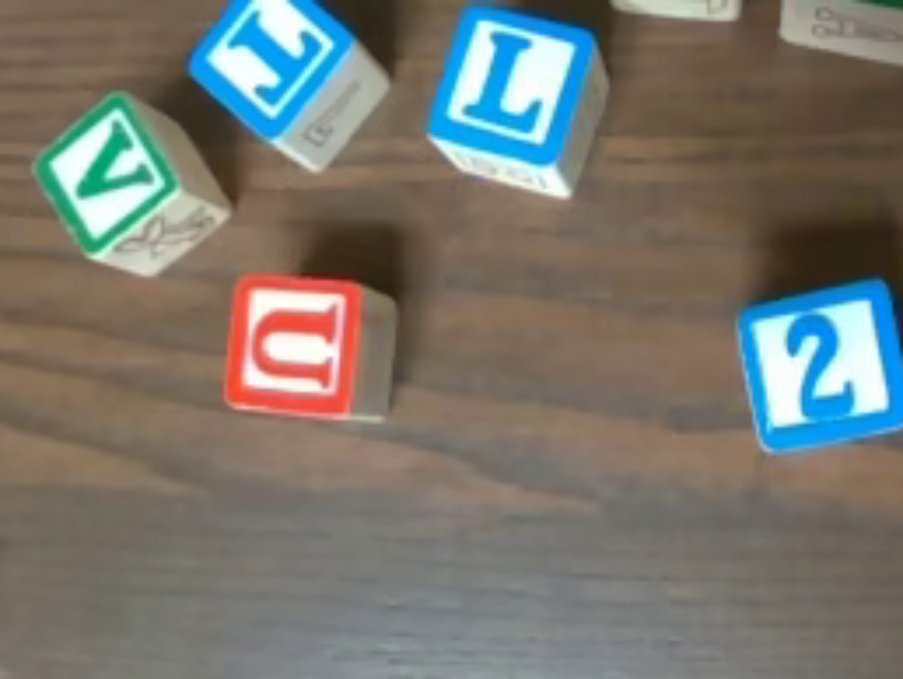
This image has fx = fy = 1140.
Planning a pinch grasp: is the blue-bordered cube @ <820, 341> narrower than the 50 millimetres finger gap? Yes
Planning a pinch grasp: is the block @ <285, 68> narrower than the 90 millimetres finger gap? Yes
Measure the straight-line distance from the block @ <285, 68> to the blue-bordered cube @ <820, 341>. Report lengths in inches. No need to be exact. Approximately 5 inches.
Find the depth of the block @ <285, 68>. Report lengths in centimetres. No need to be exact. Maybe 25 centimetres.
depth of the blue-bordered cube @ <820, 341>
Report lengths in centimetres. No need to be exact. That's 23 centimetres.
